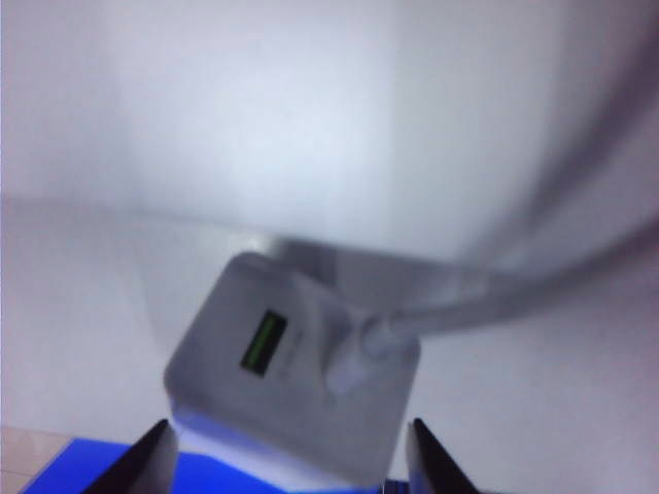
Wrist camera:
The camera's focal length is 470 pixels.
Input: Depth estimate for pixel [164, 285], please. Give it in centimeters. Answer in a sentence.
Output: The z-distance from the camera to pixel [164, 285] is 15.2 centimeters.
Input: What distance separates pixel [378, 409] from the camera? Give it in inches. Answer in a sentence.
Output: Seen from the camera, pixel [378, 409] lies at a depth of 3.8 inches.
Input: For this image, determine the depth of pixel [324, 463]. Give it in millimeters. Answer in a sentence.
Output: Pixel [324, 463] appears at a camera distance of 90 millimeters.
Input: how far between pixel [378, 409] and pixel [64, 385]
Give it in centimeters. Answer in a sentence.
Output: The segment joining pixel [378, 409] and pixel [64, 385] has a length of 14.9 centimeters.
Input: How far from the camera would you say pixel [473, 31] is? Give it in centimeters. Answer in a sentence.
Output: Pixel [473, 31] sits 10.2 centimeters from the camera.
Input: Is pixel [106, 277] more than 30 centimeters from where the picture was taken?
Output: no
